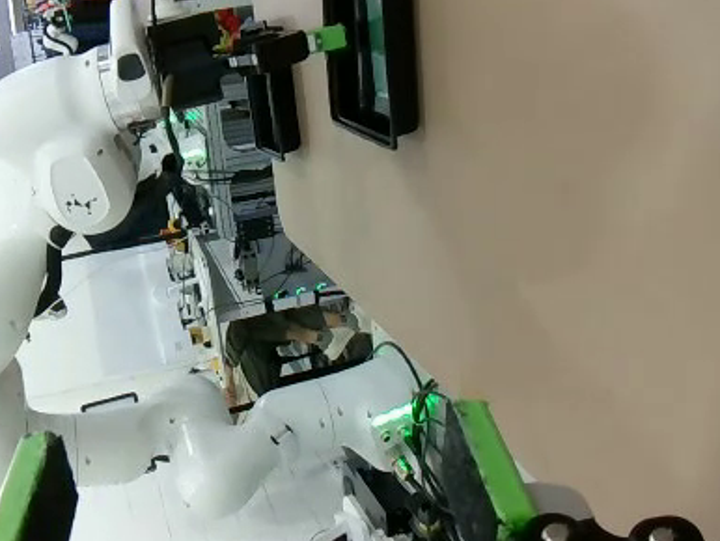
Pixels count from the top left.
From the lens, point 558,478 is about 46.8 cm away.
Given point 638,493 and point 131,536, the farther one from the lens is point 131,536.
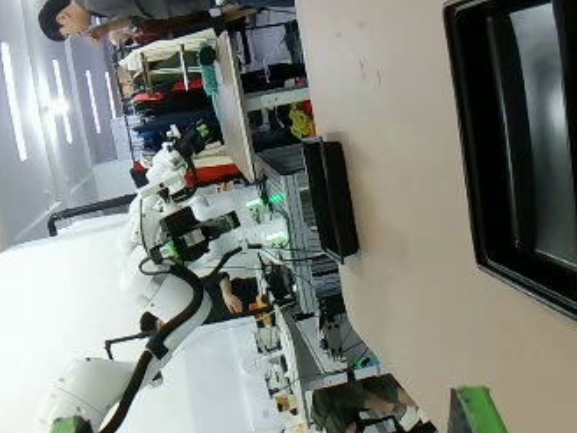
From the lens, point 270,405 is about 271.3 cm away.
Given point 95,302 and point 425,11, the farther one from the lens is point 95,302.
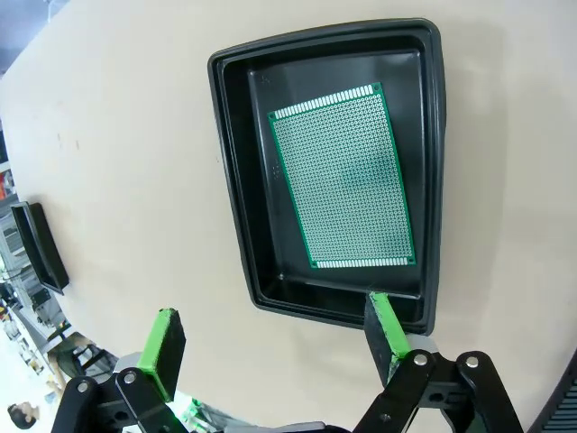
From the lens, point 387,180 is about 19.6 cm away.
Given point 402,24 and point 333,105, the farther one from the lens is point 333,105.
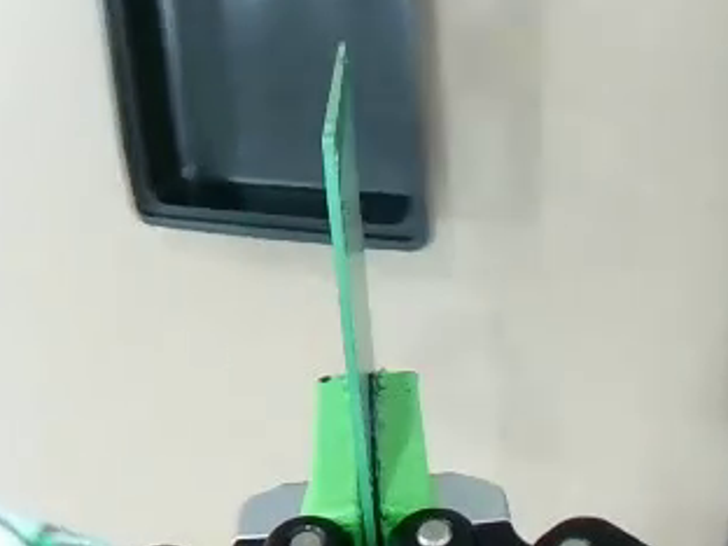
From the lens, point 556,57 is about 30.0 cm away.
Given point 122,507 and point 316,341, the farther one from the lens is point 122,507.
